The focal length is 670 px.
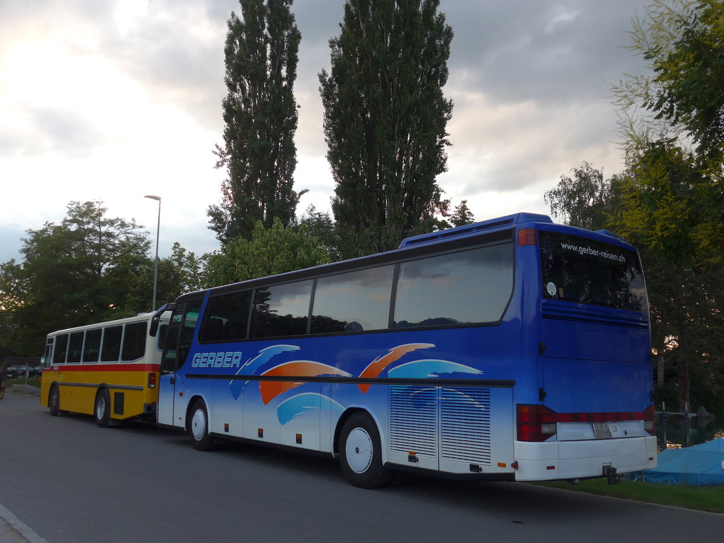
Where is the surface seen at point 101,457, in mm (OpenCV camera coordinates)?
(-4636, 3307, 11945)

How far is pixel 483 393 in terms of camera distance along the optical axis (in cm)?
788

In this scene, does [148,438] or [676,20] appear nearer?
[676,20]

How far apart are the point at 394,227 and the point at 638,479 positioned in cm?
1662

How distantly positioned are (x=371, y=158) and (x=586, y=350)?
2165cm

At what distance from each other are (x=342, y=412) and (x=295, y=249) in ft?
53.5

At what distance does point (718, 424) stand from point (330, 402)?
4073 centimetres

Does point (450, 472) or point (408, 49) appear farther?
point (408, 49)

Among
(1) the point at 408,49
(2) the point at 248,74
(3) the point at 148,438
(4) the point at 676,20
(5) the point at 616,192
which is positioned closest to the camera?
(4) the point at 676,20

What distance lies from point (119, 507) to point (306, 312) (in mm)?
4568

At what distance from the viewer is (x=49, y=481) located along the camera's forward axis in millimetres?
9258

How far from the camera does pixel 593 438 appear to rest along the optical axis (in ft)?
25.8

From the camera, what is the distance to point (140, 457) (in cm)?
1222

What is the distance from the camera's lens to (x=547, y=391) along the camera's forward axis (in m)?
7.50

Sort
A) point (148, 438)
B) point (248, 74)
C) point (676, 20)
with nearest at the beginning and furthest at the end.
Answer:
point (676, 20) < point (148, 438) < point (248, 74)

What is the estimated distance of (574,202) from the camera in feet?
163

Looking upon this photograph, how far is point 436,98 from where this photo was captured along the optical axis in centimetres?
2716

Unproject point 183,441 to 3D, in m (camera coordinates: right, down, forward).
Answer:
(-4.14, 3.96, 15.62)

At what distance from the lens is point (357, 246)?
26.5m

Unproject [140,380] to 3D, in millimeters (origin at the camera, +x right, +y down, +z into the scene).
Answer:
(-5580, 2741, 16922)

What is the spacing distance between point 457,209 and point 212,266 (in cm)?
1002

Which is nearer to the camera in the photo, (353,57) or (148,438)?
(148,438)

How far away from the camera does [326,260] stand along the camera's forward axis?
24984 mm
